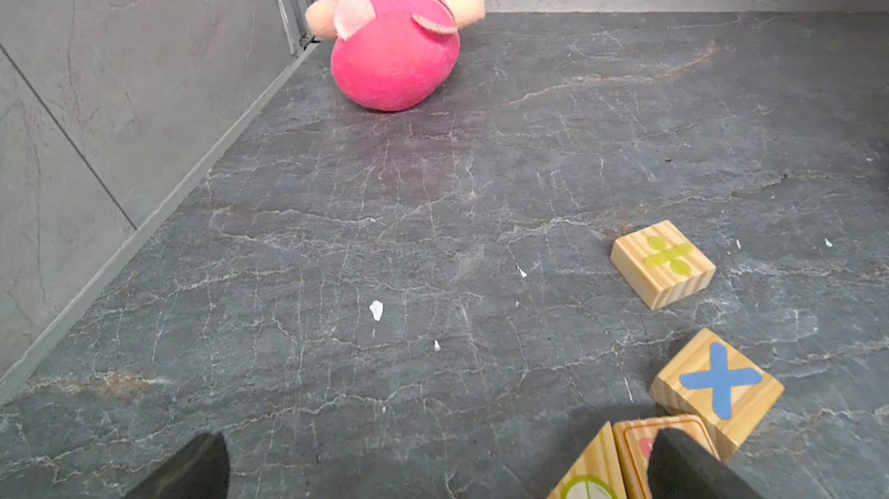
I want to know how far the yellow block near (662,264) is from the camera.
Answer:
0.189 metres
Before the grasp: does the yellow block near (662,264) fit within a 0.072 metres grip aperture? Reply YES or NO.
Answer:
YES
